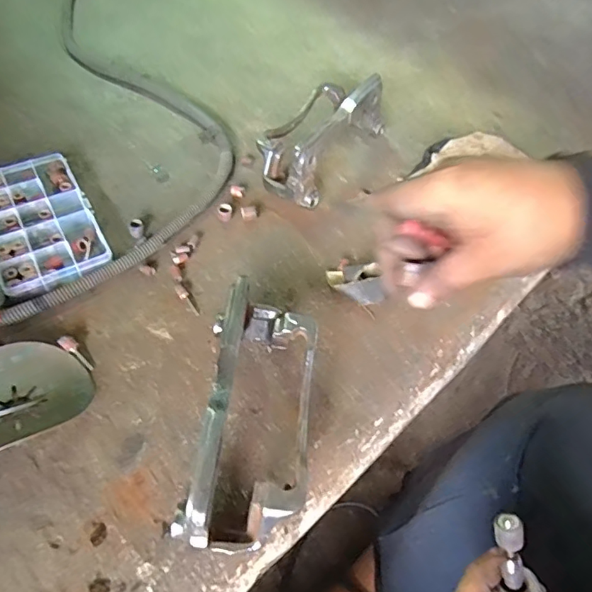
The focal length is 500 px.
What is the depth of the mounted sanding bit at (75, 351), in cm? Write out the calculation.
Edges: (57, 339), (94, 368)
Physical size ≈ 3.9 cm
Apparent size = √((94 - 57)² + (368 - 339)²) = 47 px
Depth = focal length × physical size / apparent size = 500 × 3.9 / 47 = 41.5 cm
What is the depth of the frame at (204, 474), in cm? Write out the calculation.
Edges: (246, 276), (188, 543)
Physical size ≈ 19.9 cm
Apparent size = √((246 - 188)² + (543 - 276)²) = 273 px
Depth = focal length × physical size / apparent size = 500 × 19.9 / 273 = 36.4 cm
